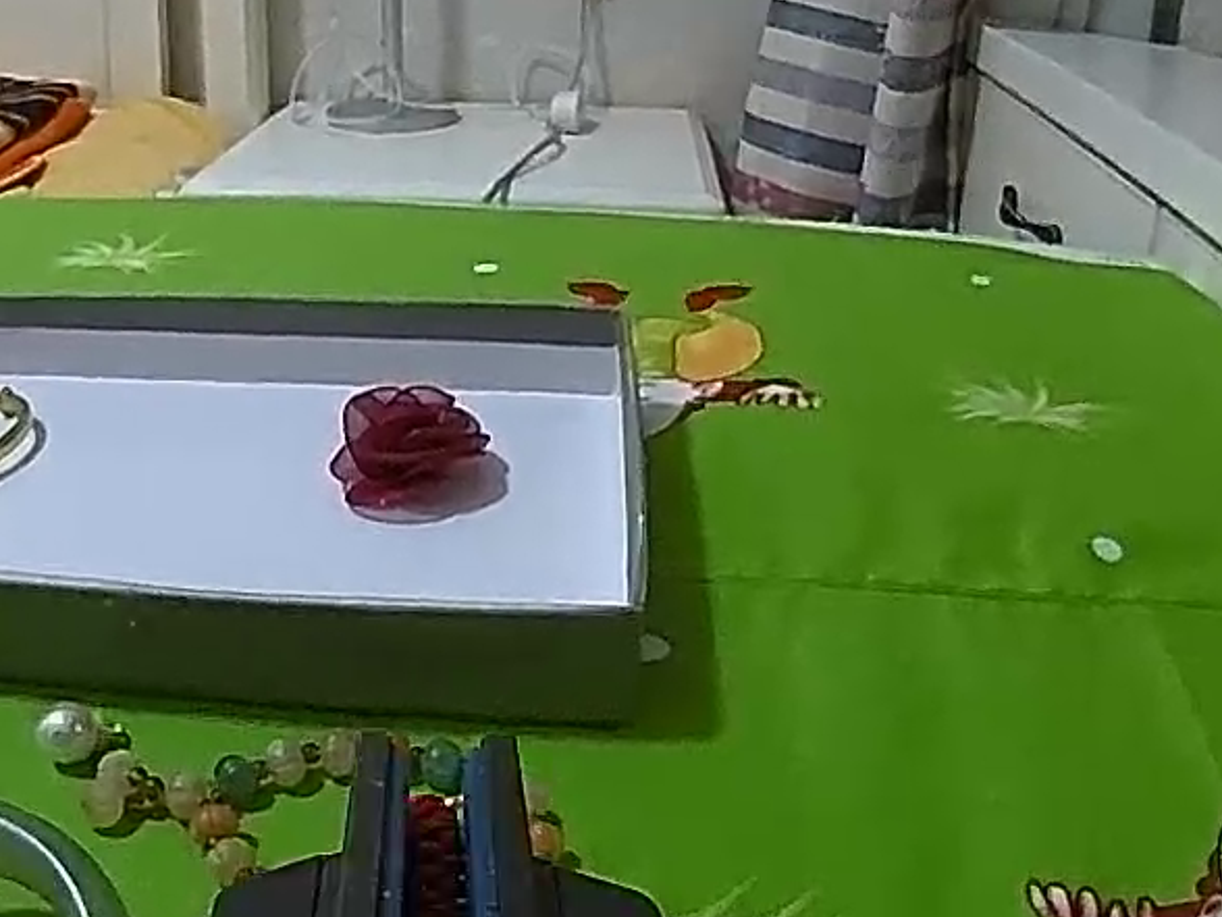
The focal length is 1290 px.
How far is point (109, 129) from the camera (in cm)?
143.5
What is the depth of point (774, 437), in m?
0.405
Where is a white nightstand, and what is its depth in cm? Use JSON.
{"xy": [645, 163], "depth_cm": 129.1}
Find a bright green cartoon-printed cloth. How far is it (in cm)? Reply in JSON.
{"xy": [1071, 726], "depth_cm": 27.4}
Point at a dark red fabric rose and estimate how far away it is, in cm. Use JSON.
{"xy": [414, 446], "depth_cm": 36.1}
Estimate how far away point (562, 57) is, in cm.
151.9
